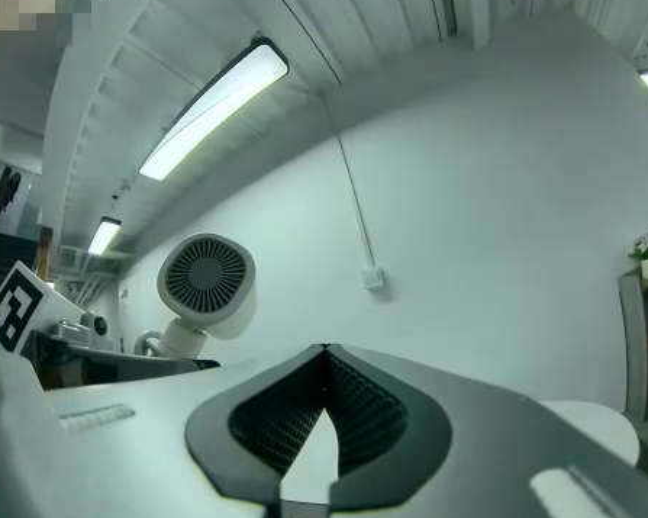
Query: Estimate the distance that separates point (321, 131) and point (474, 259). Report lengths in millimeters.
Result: 1077
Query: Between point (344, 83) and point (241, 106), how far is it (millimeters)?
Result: 713
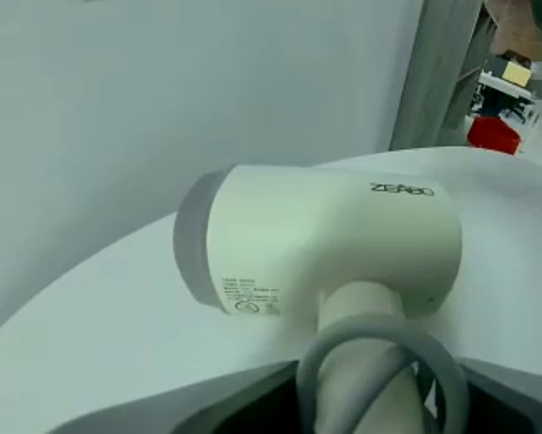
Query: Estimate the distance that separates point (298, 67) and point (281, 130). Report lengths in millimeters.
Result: 80
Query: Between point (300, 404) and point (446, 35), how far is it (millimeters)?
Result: 698
